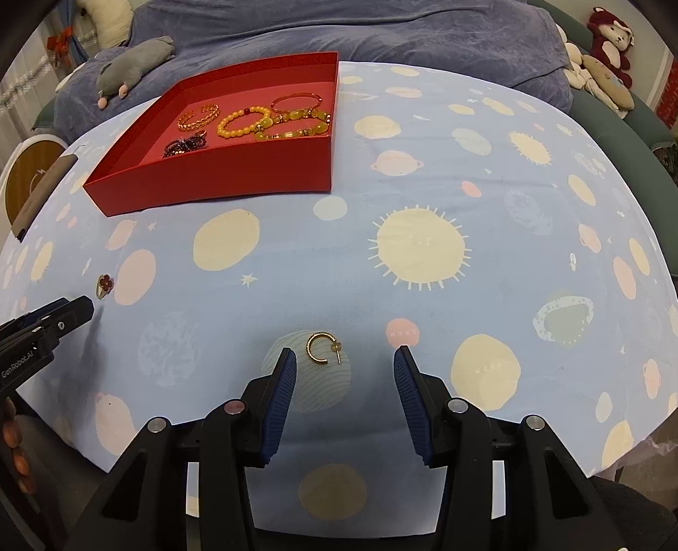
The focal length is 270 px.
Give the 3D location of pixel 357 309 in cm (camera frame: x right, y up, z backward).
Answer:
(1.1, -1.9, -15.5)

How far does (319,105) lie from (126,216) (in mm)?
240

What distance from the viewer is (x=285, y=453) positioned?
0.382 ft

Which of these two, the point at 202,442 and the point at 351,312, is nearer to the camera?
the point at 202,442

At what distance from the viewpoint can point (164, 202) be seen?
19.7 centimetres

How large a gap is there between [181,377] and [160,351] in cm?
2.5

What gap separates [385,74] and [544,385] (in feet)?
1.439

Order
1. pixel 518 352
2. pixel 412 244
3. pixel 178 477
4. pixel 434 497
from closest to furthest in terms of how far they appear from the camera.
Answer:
pixel 178 477, pixel 434 497, pixel 518 352, pixel 412 244

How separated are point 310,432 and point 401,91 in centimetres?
38.5

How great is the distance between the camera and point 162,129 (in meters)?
0.273

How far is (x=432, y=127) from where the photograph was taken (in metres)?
0.248

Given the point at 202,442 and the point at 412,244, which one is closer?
the point at 202,442

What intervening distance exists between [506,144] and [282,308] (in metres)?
0.297

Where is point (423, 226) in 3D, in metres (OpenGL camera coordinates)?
(0.059, 0.035, -0.183)

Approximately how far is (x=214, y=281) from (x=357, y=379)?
0.110 m

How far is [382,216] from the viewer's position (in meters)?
0.188

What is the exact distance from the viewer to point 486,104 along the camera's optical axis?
0.973 feet

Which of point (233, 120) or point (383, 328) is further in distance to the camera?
point (233, 120)

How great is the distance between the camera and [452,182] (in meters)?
0.205

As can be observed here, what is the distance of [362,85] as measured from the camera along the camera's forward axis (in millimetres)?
305

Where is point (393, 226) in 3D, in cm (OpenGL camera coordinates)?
(3.8, 3.4, -18.3)

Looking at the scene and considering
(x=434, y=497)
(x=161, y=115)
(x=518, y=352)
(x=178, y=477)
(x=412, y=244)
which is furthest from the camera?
(x=161, y=115)

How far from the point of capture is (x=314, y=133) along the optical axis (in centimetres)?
23.3
